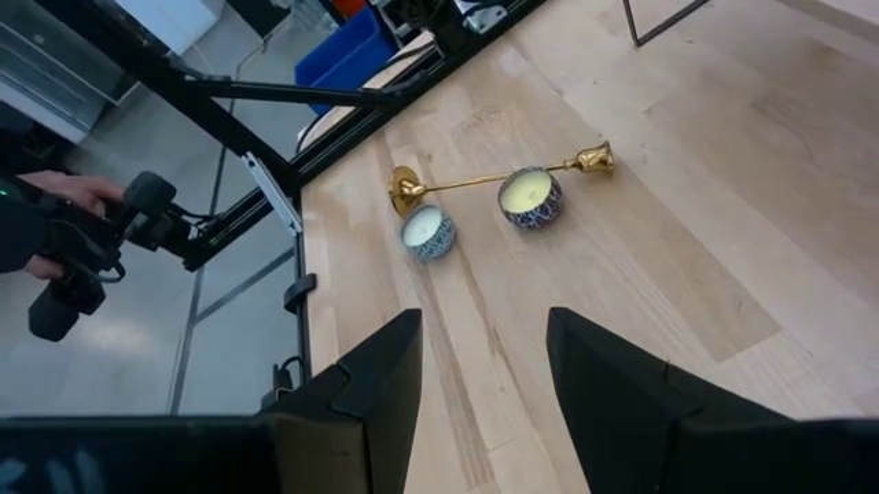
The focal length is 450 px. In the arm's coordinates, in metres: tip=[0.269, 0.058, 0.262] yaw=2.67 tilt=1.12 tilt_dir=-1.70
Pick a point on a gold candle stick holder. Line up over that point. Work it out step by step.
Gold candle stick holder: at (594, 159)
Spot straight below the gripper: (694, 486)
Gap right in the picture ~ 0.002 m
Gap up in the picture ~ 0.280 m
Picture right, in the arm's axes = (cos(yaw), sin(yaw)) = (cos(2.67), sin(2.67)) = (-0.891, 0.454)
Picture up, in the arm's axes = (-sin(yaw), cos(yaw)) = (-0.454, -0.891)
Move = gap right * picture right + gap up * picture up = 0.002 * (-0.891, 0.454) + 0.280 * (-0.454, -0.891) = (-0.129, -0.249) m
Goal = tip + move = (0.269, 0.058) + (-0.129, -0.249) = (0.140, -0.191) m
Distance to move = sqrt((-0.129)**2 + (-0.249)**2) = 0.280 m
Lined up to begin with (within 0.02 m)? 0.280 >= 0.02, so no
